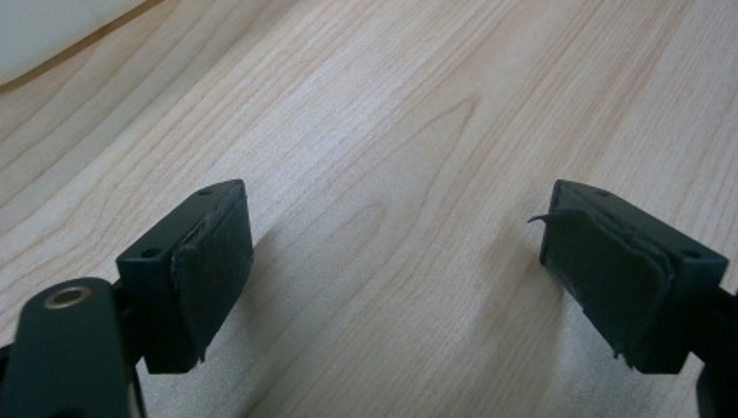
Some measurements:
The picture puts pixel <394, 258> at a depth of 10 cm.
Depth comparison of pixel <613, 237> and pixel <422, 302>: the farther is pixel <422, 302>.
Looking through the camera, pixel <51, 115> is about 12 cm away.
